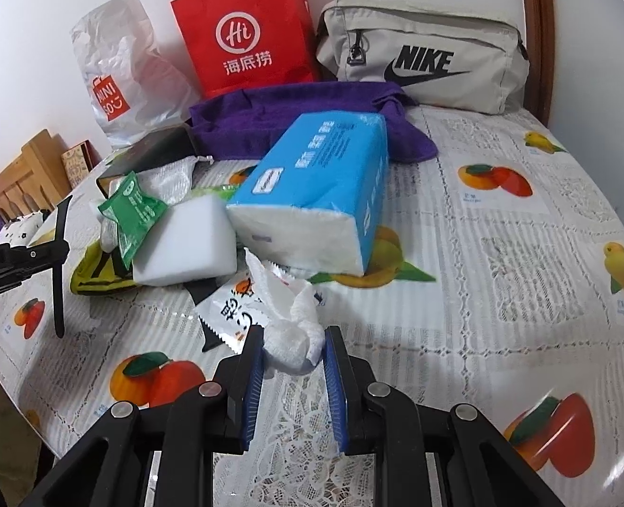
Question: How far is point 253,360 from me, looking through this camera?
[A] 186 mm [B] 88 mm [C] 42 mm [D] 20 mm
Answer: B

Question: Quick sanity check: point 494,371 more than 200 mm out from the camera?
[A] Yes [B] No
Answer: B

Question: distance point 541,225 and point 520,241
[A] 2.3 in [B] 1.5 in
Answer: B

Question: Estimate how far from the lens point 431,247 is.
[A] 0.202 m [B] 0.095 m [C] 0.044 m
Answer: A

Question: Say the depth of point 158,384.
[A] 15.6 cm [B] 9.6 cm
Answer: A

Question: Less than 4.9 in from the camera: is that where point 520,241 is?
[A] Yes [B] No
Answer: B

